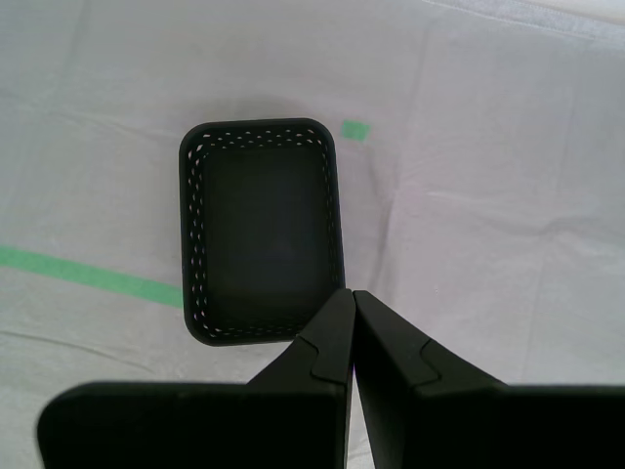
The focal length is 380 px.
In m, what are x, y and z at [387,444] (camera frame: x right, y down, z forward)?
(0.013, 0.039, 0.071)

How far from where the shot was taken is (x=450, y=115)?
0.400 m

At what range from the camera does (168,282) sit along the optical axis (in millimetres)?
372

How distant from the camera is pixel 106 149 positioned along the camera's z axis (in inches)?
15.01

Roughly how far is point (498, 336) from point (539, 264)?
8.7cm

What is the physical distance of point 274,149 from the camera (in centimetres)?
38.9

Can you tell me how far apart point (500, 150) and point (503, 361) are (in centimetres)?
21.7

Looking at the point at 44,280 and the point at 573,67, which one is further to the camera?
the point at 573,67

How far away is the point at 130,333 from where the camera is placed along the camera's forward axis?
0.366 metres

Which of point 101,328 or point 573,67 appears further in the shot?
point 573,67

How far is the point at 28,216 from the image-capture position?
0.371 m

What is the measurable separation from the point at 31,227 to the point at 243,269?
0.214 m

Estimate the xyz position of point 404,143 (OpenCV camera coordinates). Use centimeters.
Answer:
(8.9, -9.9, 39.6)

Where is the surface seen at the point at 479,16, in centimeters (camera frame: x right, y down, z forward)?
(17.6, -24.3, 41.2)

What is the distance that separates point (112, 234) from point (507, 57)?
0.455 metres

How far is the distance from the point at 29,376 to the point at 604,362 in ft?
1.866

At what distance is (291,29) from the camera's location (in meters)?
0.401

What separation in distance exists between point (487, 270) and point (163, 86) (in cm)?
38.5

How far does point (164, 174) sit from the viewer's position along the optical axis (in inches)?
15.03

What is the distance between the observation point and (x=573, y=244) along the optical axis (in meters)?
0.393
